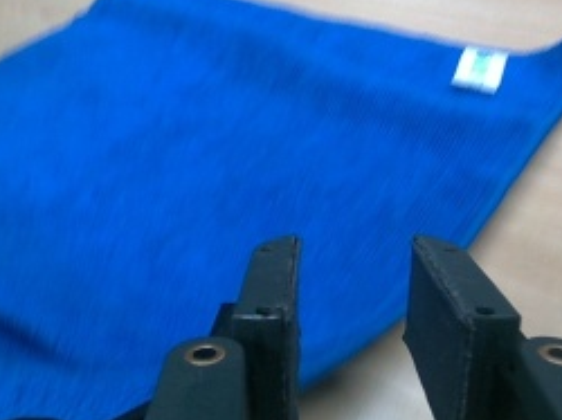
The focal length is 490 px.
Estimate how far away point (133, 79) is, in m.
0.259
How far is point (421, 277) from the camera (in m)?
0.094
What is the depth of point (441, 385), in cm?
8.3
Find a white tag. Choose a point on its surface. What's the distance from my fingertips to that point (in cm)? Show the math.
Where the fingertips would meet: pixel (352, 272), depth ≈ 11.2 cm
White tag: pixel (477, 75), depth ≈ 22.5 cm
Ahead = object depth - fingertip depth = 22.5 - 11.2 = 11.3 cm
Right of the fingertips ≈ 6.7 cm
Down from the fingertips ≈ -8.5 cm
Total distance = √(ahead² + right² + down²) = √(11.3² + 6.7² + (-8.5)²) = 15.6 cm
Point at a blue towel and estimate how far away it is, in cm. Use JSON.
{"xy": [210, 124], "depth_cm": 22.7}
